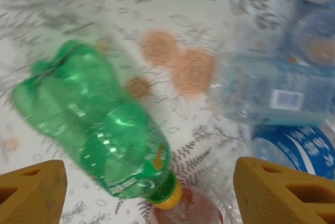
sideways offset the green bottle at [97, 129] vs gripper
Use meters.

0.031 m left

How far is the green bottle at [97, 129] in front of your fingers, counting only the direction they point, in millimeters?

51 mm

